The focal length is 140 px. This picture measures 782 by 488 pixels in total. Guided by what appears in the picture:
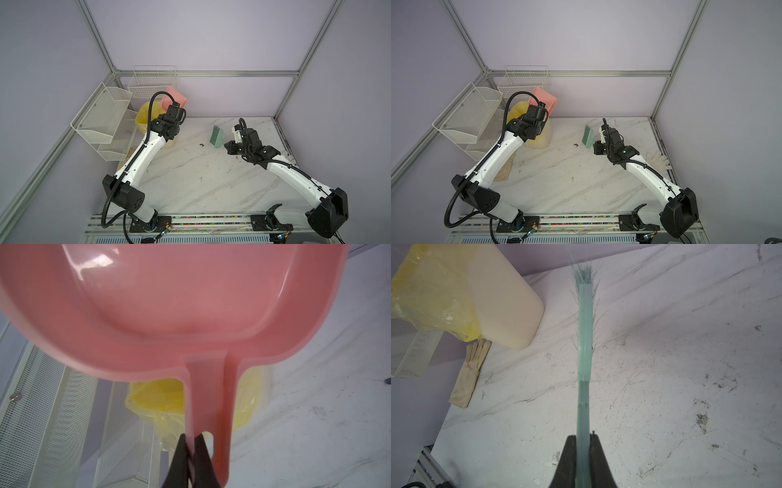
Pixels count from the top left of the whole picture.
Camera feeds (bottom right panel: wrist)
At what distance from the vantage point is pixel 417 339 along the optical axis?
0.368 meters

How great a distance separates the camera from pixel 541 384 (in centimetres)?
38.7

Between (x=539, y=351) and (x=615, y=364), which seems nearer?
(x=615, y=364)

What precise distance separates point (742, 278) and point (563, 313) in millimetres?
392

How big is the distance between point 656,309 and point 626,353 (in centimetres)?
11.3

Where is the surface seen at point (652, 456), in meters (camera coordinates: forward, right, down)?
(0.252, 0.111, 0.144)

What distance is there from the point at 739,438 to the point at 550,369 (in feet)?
1.224

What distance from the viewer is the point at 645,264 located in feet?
1.185

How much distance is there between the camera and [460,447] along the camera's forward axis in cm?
44.7

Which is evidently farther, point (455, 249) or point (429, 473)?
point (429, 473)

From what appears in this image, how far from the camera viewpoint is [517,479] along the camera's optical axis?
33.8 centimetres

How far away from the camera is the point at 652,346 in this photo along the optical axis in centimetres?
30.1

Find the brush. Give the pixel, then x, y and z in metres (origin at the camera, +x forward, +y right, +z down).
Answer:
[583,348], at (0.095, -0.002, -0.011)

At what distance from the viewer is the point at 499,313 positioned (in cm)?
33.6

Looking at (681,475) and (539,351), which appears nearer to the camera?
(681,475)

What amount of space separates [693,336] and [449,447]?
0.755m

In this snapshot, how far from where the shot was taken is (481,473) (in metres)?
0.384

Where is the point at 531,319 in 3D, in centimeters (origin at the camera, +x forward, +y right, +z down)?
(42.2, -16.6, -13.2)
